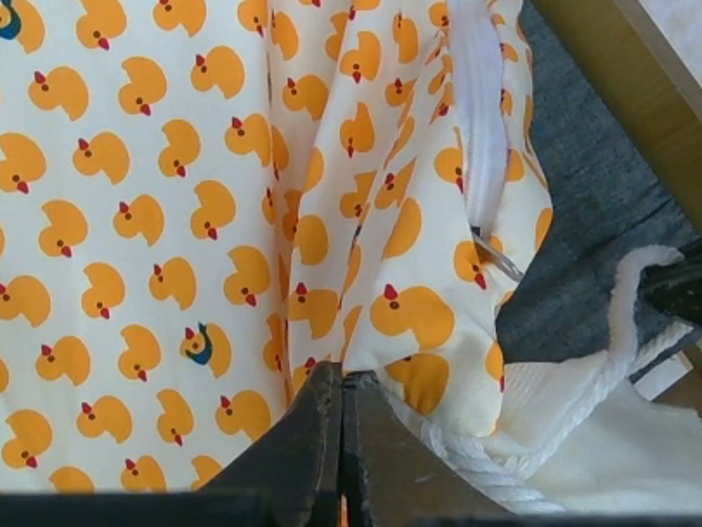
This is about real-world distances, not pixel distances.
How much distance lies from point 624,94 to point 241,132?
0.573 ft

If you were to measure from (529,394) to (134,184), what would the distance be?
12.8 cm

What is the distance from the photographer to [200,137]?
197mm

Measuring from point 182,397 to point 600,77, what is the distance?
21.6cm

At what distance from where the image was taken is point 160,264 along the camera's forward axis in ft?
0.656

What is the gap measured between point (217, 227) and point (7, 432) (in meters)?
0.083

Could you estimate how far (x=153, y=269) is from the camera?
0.657ft

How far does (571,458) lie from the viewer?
144 millimetres

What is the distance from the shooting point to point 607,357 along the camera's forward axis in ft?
0.505

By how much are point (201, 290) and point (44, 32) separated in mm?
86

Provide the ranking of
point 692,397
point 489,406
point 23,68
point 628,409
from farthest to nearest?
1. point 692,397
2. point 23,68
3. point 628,409
4. point 489,406

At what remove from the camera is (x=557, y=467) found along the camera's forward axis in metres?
0.142

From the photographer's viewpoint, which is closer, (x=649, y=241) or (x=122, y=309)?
(x=122, y=309)

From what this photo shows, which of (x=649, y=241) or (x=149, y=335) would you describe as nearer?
(x=149, y=335)

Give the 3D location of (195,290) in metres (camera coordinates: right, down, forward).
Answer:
(-0.046, 0.008, 0.198)

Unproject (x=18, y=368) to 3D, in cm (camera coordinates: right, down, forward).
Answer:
(-9.5, 3.0, 19.0)

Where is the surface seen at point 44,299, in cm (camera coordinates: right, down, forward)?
(-9.0, 1.0, 19.6)

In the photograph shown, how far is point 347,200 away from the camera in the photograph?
0.636ft

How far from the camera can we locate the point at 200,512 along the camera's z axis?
0.033 m

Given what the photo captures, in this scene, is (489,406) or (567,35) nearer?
(489,406)

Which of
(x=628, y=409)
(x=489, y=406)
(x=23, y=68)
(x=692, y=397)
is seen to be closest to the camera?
(x=489, y=406)

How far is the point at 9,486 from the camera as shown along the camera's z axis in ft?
0.611

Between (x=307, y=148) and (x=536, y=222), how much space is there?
8.9cm
